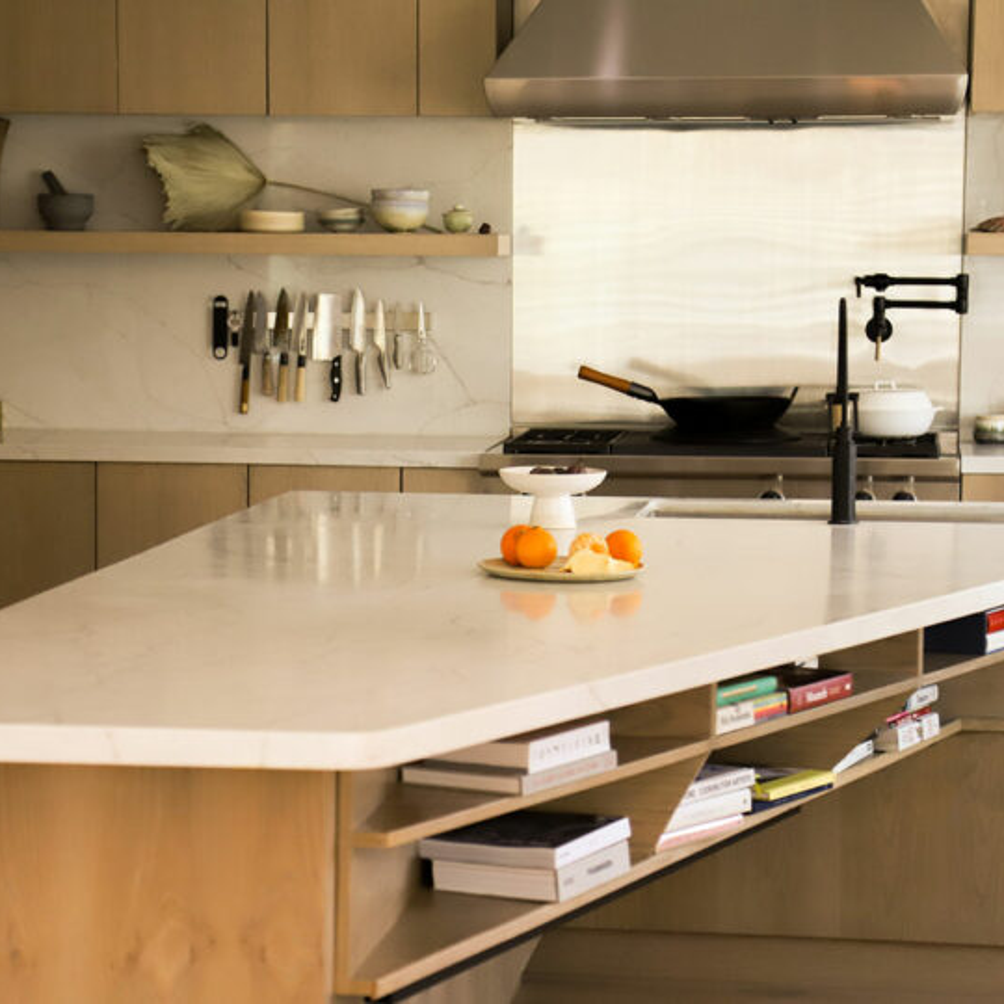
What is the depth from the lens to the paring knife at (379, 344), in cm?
543.4
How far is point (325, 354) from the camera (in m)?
5.441
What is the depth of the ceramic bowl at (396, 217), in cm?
514.1
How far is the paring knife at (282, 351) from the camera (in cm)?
547.3
